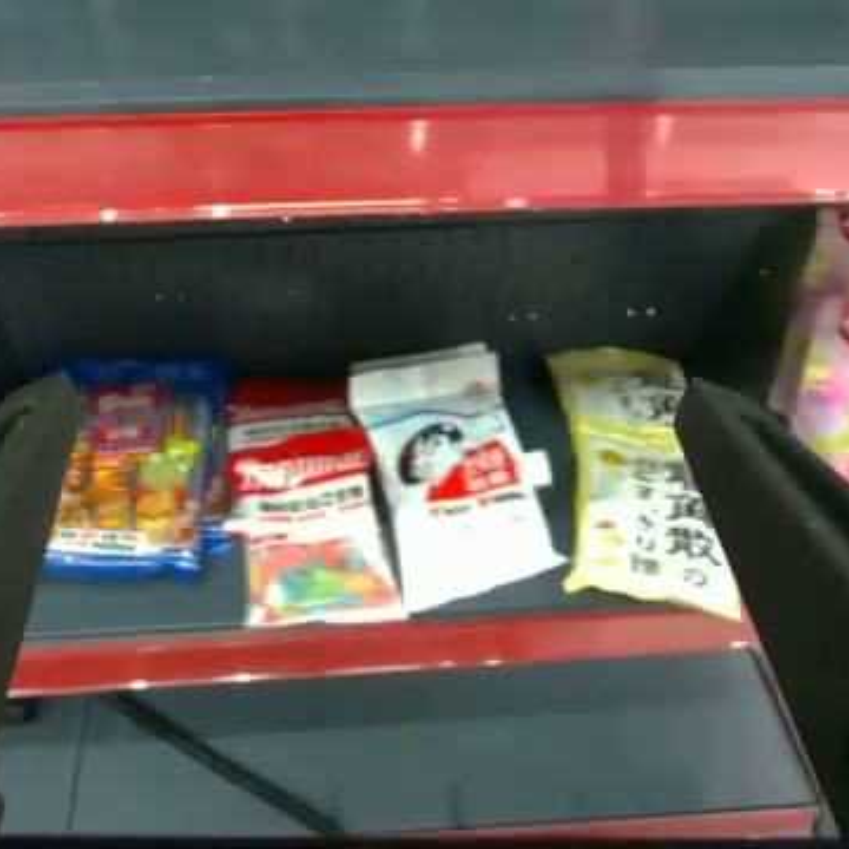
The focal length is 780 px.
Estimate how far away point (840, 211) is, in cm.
67.7
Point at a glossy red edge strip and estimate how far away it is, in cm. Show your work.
Location: (406, 161)
Endpoints: (324, 111), (327, 215)
Size in the image = sqrt((327 - 324)^2 + (215 - 111)^2) = 104 px
Physical size ≈ 4.0 cm
Distance = focal length * physical size / size in the image = 780 * 4.0 / 104 = 30.0 cm
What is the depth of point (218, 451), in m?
0.705
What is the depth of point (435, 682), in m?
0.988
